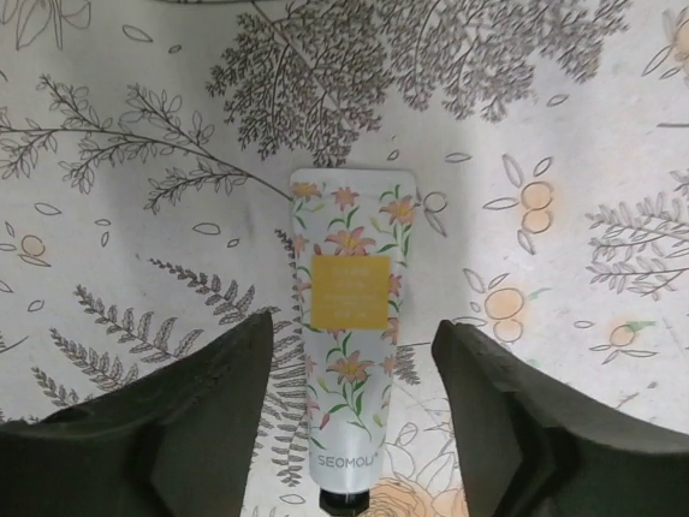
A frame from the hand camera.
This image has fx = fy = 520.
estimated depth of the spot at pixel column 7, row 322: 7 in.
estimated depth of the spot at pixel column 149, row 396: 3 in.
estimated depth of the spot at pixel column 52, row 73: 6 in.
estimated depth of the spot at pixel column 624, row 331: 7 in.
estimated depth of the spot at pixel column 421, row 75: 6 in.
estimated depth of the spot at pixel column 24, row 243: 7 in.
